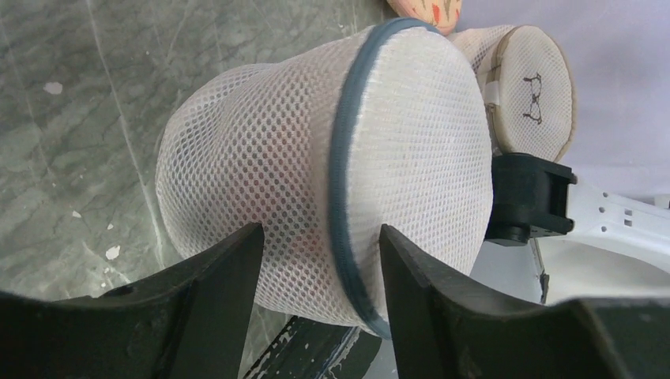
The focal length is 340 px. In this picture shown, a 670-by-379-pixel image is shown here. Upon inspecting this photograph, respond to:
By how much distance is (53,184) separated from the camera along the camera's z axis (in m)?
0.180

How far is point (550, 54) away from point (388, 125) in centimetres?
34.7

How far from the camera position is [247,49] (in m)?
0.262

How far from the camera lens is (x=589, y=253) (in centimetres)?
74.5

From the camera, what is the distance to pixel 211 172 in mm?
156

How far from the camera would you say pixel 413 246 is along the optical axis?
0.114 metres

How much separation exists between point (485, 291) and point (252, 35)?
0.842 feet

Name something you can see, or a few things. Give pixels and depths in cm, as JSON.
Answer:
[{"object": "pouch", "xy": [537, 90], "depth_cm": 36.7}]

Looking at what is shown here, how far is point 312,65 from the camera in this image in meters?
0.143

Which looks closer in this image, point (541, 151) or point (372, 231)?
point (372, 231)

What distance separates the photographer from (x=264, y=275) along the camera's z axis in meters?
0.154

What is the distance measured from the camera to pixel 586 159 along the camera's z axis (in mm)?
560

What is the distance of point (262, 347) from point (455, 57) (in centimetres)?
24.5

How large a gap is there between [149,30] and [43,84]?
0.069 meters

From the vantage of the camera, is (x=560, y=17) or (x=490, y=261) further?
(x=490, y=261)

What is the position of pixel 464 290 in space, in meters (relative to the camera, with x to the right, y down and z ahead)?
(0.030, 0.023, 0.080)

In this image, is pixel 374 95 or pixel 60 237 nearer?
pixel 374 95

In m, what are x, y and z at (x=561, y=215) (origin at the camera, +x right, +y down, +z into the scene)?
(0.210, 0.023, 0.313)
